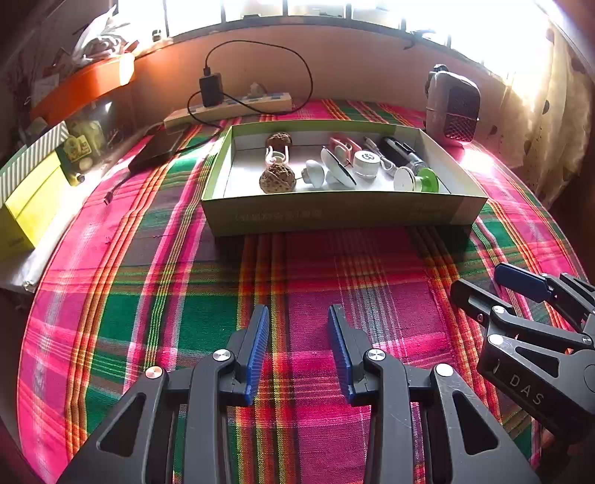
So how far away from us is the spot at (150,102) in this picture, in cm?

Around 39.1cm.

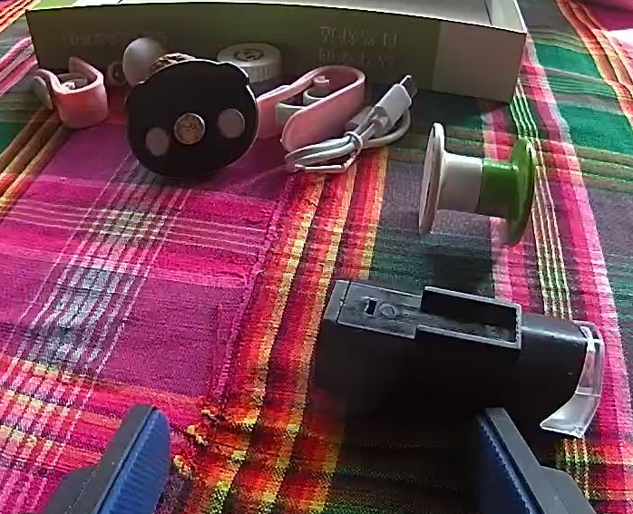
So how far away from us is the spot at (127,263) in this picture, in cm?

Around 16.1cm.

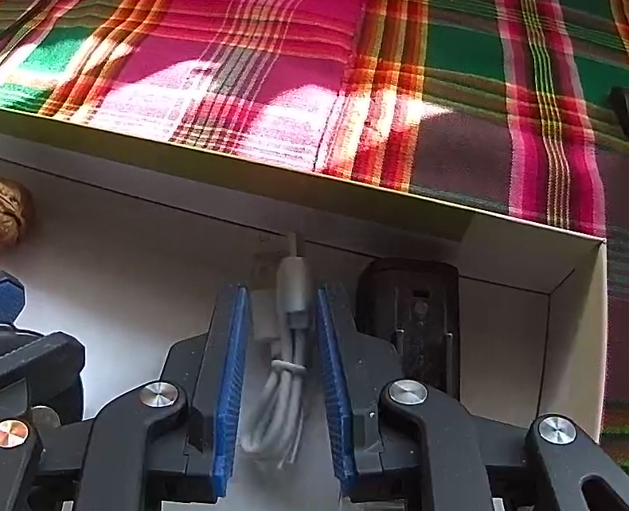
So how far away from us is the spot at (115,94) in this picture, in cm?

Around 18.6cm.

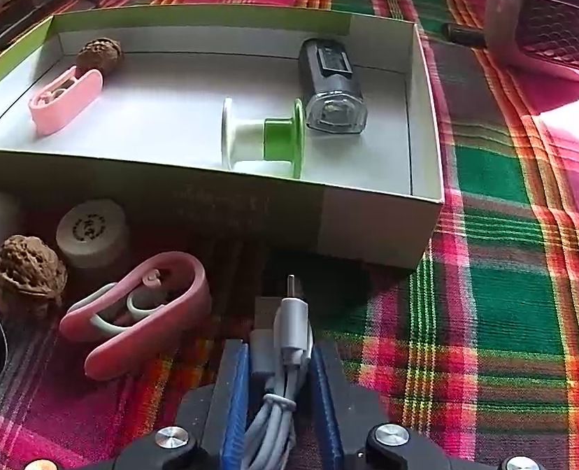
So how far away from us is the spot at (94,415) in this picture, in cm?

Around 11.4cm.

